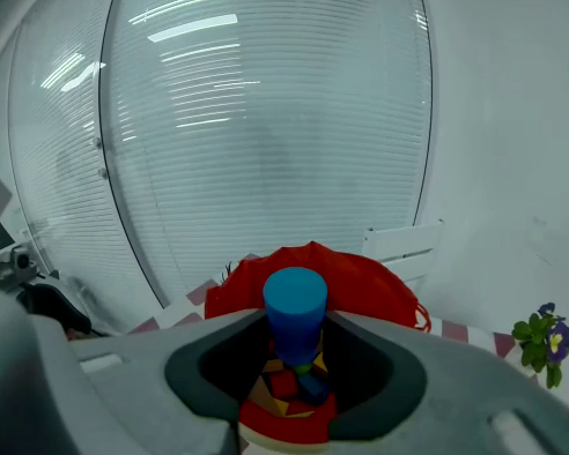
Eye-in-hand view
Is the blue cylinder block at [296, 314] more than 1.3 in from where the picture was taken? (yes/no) Yes
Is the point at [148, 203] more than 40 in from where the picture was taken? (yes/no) No
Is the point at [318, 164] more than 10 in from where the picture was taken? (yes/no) Yes
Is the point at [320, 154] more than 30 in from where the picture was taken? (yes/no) No
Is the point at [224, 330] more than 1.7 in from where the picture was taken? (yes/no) Yes
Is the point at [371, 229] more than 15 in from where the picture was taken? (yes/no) Yes
